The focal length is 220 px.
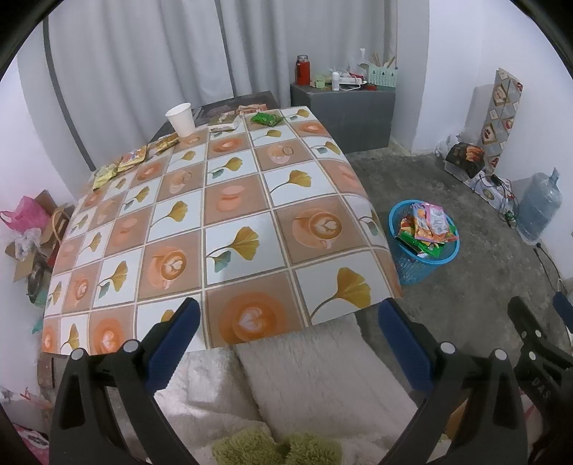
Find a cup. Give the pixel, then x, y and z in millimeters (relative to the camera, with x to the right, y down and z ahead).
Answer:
[182, 119], at (-279, -319, 460)

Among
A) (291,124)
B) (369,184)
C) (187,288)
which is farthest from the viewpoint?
(369,184)

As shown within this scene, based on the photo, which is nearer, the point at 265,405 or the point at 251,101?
the point at 265,405

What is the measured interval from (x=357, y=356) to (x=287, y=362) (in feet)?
0.238

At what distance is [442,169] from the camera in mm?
1103

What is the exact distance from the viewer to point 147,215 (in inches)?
12.58

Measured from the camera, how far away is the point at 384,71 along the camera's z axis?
888mm

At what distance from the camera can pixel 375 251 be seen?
0.239 meters

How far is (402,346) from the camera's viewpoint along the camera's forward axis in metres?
0.078

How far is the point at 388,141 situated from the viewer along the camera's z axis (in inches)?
47.91

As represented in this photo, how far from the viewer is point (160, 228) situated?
295 mm

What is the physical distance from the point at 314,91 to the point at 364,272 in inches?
41.19

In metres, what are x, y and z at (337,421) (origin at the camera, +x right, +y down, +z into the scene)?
(0.046, 0.170, 0.151)

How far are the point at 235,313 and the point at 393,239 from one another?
48.3cm

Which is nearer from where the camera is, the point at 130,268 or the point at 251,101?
the point at 130,268

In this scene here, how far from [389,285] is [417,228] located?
35.8 cm

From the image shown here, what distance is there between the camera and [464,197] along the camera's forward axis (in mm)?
925

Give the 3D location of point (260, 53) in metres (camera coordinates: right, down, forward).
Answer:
(-0.153, -0.993, 0.836)
